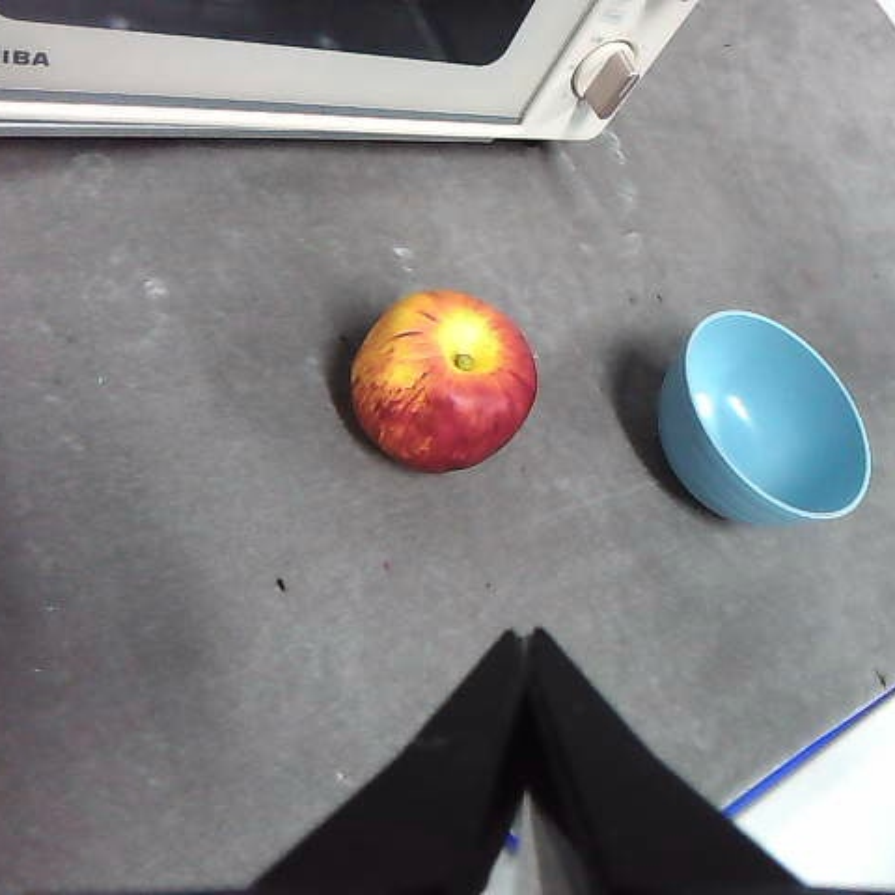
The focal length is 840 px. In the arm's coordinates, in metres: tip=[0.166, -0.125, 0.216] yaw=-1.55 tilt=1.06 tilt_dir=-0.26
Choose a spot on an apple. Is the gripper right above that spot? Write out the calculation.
Apple: at (444, 373)
Spot straight below the gripper: (249, 886)
Error right in the picture ≈ 0.027 m
Error up in the picture ≈ 0.168 m
Picture right, in the arm's axes = (cos(yaw), sin(yaw)) = (cos(-1.55), sin(-1.55)) = (0.021, -1.000)
Picture up, in the arm's axes = (-sin(yaw), cos(yaw)) = (1.000, 0.021)
Move = error right * picture right + error up * picture up = 0.027 * (0.021, -1.000) + 0.168 * (1.000, 0.021) = (0.169, -0.023) m
New position = tip + move = (0.166, -0.125) + (0.169, -0.023) = (0.335, -0.148) m
Distance to move = sqrt(0.169^2 + (-0.023)^2) = 0.171 m
Lined up (within 0.02 m)? 0.171 >= 0.02, so no
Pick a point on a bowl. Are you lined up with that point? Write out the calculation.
Bowl: at (759, 424)
Spot straight below the gripper: (249, 886)
Error right in the picture ≈ 0.237 m
Error up in the picture ≈ 0.252 m
Picture right, in the arm's axes = (cos(yaw), sin(yaw)) = (cos(-1.55), sin(-1.55)) = (0.021, -1.000)
Picture up, in the arm's axes = (-sin(yaw), cos(yaw)) = (1.000, 0.021)
Move = error right * picture right + error up * picture up = 0.237 * (0.021, -1.000) + 0.252 * (1.000, 0.021) = (0.257, -0.232) m
New position = tip + move = (0.166, -0.125) + (0.257, -0.232) = (0.423, -0.357) m
Distance to move = sqrt(0.257^2 + (-0.232)^2) = 0.346 m
Lined up (within 0.02 m)? 0.346 >= 0.02, so no
